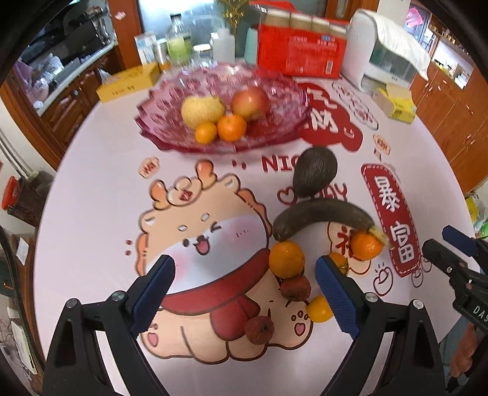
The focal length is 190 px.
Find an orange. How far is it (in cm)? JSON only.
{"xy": [287, 257], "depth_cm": 18.0}
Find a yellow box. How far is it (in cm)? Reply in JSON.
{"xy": [127, 81], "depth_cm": 35.2}
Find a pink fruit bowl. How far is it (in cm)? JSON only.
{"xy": [161, 124], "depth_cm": 25.5}
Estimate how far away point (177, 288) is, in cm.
19.3
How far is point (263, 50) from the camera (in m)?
0.339
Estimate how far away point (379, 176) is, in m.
0.276
